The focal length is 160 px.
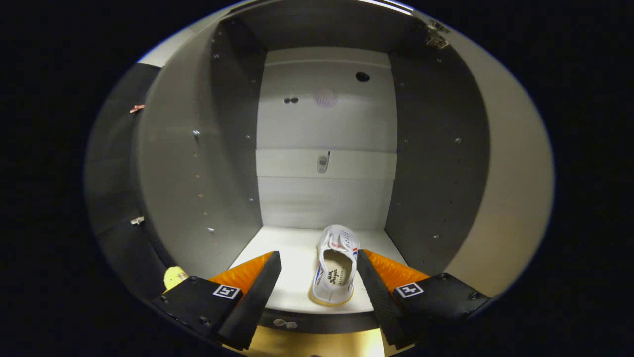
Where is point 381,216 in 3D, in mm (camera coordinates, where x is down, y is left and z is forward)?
(97, -161, 404)

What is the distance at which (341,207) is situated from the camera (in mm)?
400

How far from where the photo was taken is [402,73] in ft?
0.820

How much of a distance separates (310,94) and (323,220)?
0.362 metres

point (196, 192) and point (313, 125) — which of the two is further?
point (313, 125)

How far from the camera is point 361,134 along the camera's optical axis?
1.148 ft

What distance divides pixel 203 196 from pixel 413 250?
370mm

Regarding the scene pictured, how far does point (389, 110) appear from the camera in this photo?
32.9 cm

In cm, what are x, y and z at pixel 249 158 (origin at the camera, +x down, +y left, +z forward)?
(-6.8, 16.2, 34.0)

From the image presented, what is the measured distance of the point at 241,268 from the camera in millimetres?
100

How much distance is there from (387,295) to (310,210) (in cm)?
34.6

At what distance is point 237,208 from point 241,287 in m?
0.246

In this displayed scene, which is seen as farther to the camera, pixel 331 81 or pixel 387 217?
pixel 387 217

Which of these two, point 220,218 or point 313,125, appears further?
point 313,125

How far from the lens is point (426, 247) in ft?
0.697

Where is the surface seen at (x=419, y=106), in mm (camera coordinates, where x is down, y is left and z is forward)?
(-168, -184, 229)

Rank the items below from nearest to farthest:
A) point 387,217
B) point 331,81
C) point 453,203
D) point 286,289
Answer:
point 453,203, point 286,289, point 331,81, point 387,217

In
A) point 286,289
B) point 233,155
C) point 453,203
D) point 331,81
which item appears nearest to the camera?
point 453,203

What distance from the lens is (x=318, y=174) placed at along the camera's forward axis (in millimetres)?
378

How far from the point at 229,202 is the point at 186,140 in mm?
156

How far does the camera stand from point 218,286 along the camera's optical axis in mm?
63

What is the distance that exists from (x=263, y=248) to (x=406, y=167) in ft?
1.212

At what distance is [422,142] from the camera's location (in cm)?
24.3
